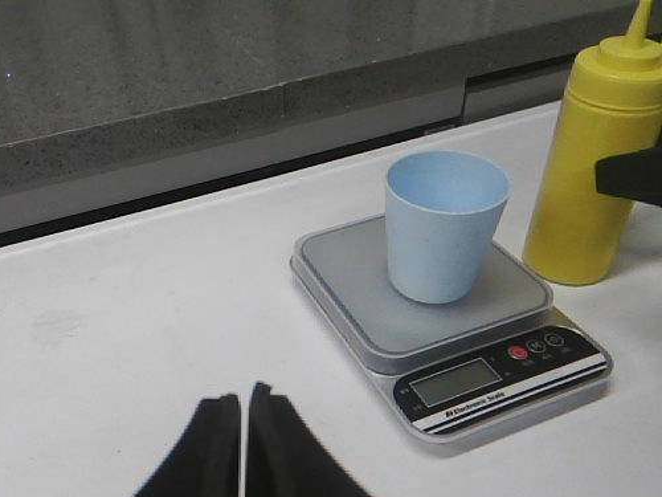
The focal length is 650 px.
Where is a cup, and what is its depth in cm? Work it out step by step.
Pixel: (445, 195)
Edge pixels: (447, 150), (447, 301)
Apparent size = 301 - 150 = 151 px
Actual size ≈ 10.1 cm
Distance = focal length × actual size / apparent size = 650 × 10.1 / 151 = 43.5 cm
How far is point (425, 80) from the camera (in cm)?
65.6
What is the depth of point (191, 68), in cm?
64.2
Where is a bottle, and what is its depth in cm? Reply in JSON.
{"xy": [611, 113], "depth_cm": 41.3}
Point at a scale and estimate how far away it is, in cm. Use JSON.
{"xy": [472, 370], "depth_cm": 42.0}
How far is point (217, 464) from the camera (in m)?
0.10
